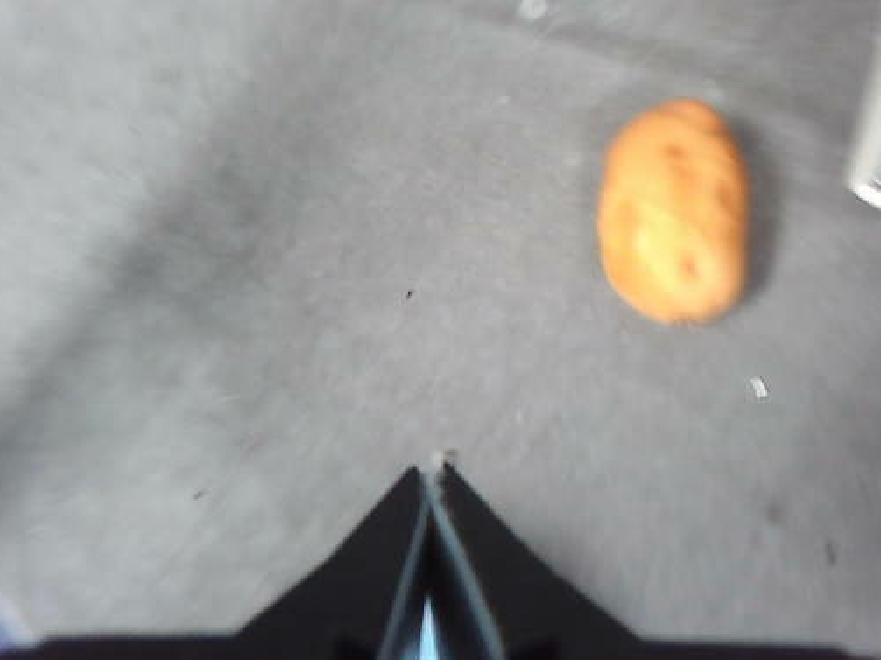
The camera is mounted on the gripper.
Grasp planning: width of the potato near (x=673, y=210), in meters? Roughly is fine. 0.06 meters
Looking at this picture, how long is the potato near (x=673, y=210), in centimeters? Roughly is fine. 9 centimeters
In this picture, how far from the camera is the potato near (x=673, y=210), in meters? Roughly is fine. 0.32 meters
